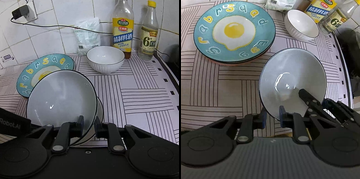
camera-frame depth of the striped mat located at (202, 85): 20.0 cm
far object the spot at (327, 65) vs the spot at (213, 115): The spot at (327, 65)
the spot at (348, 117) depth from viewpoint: 12.8 cm
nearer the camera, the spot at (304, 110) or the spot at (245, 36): The spot at (304, 110)
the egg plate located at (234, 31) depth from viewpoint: 21.6 cm
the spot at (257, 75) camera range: 24.6 cm
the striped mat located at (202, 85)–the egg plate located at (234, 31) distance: 15.0 cm
